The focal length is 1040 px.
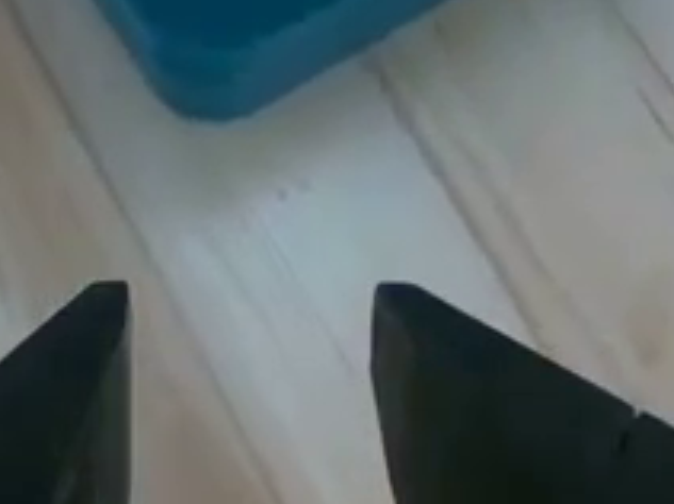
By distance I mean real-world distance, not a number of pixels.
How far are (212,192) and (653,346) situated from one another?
119 millimetres

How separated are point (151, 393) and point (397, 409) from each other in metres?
0.171

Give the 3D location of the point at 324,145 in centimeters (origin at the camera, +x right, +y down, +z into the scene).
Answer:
(-0.4, -2.9, 28.4)

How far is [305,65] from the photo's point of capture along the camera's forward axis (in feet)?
0.884

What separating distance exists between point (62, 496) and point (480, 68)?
246 mm

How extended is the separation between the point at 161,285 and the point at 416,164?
3.00 inches

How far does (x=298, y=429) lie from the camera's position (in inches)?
10.46

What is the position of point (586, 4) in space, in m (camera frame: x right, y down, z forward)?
(0.070, -0.071, 0.305)

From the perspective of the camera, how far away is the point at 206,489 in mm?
259

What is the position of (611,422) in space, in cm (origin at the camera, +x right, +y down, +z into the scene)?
(1.9, 1.2, 7.9)

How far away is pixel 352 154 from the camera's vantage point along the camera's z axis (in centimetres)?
28.4

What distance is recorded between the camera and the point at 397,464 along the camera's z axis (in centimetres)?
10.2

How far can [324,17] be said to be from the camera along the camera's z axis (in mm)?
240

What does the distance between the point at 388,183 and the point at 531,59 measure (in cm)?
5.6

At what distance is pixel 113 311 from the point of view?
97 millimetres

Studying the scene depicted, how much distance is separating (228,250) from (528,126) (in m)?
0.089

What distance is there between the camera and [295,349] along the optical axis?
0.270 meters

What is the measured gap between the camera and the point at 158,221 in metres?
0.272
